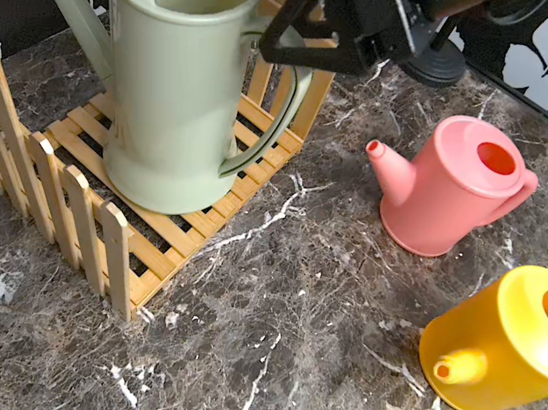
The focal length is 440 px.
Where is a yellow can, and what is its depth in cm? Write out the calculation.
Position in the image: (513, 347)
Edges: (495, 283), (529, 401)
Size in the image = √((529 - 495)² + (401 - 283)²) = 123 px
Real size ≈ 9.8 cm
Distance = focal length × real size / size in the image = 440 × 9.8 / 123 = 35.1 cm
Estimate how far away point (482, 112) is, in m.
0.658
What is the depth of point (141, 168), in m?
0.418
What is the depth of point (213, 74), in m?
0.334
